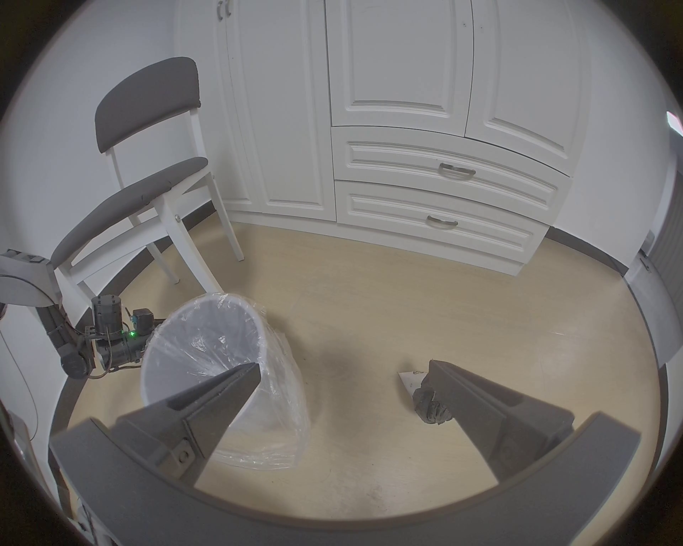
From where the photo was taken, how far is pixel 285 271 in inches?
26.65

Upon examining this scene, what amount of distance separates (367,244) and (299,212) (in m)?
0.33

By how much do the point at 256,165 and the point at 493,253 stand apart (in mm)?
1017

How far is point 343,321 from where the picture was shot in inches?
20.42

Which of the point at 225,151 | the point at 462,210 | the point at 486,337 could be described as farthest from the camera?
the point at 225,151

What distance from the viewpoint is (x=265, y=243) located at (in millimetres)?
815

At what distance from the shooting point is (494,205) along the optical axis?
46.4 cm

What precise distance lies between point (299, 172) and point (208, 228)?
745 mm

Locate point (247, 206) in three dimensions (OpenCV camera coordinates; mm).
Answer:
(-487, -344, 860)

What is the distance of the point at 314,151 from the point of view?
56.9 cm

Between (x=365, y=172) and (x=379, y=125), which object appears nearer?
(x=379, y=125)

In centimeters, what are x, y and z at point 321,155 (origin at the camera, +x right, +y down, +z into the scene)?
(-7.2, -40.9, 57.2)

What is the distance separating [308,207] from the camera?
74.7cm

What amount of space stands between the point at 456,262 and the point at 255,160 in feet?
3.06

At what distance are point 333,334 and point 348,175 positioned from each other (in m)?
0.52

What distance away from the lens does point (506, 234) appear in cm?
50.9

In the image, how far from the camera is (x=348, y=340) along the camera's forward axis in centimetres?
47.5

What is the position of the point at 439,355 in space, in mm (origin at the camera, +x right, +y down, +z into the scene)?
(255, 215, 425)

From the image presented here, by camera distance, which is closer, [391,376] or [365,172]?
[391,376]

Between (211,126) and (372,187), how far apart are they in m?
0.78

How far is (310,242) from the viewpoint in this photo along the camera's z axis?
2.638ft

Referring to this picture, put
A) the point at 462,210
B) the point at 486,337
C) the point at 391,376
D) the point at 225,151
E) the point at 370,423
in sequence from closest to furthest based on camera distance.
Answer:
the point at 370,423 → the point at 391,376 → the point at 486,337 → the point at 462,210 → the point at 225,151

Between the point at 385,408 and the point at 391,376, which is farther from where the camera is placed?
the point at 391,376
